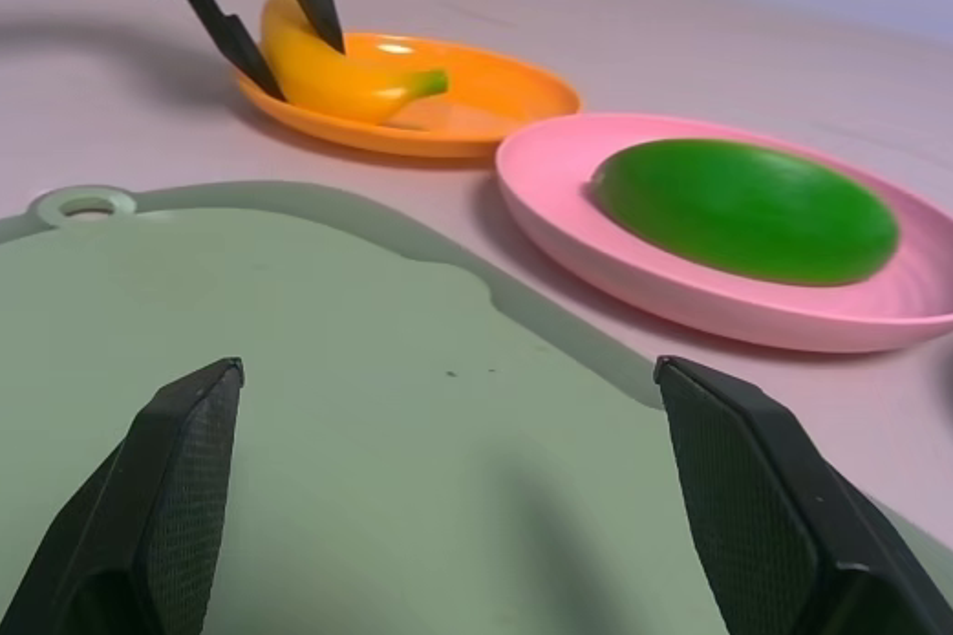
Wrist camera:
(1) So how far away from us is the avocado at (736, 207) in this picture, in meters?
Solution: 0.278 m
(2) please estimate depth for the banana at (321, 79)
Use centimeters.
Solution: 36.6 cm
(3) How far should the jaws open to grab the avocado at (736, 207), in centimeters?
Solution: 5.0 cm
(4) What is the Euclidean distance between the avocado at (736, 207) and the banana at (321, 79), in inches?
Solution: 8.2 in
